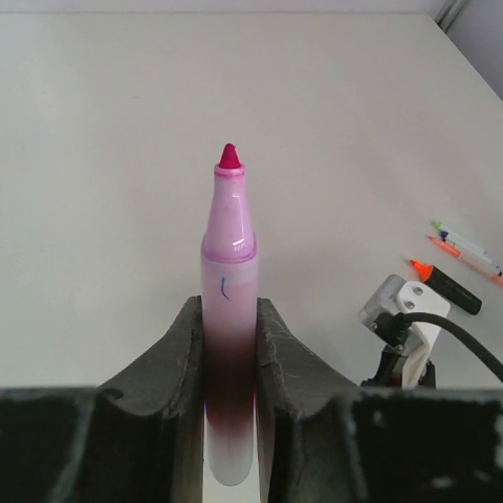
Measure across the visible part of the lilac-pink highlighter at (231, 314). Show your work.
True size ≈ 1.4 cm
Opposite edges: (202, 314), (256, 314)
Size in the image = 256 - 202 = 54 px
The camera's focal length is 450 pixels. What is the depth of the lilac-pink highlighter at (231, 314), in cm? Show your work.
Distance = focal length × true size / size in the image = 450 × 1.4 / 54 = 11.7 cm
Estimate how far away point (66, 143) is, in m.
0.522
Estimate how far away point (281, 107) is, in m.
0.647
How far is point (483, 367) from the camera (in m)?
0.507
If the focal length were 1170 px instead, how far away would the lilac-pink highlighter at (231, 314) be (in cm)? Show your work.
Distance = focal length × true size / size in the image = 1170 × 1.4 / 54 = 30.3 cm
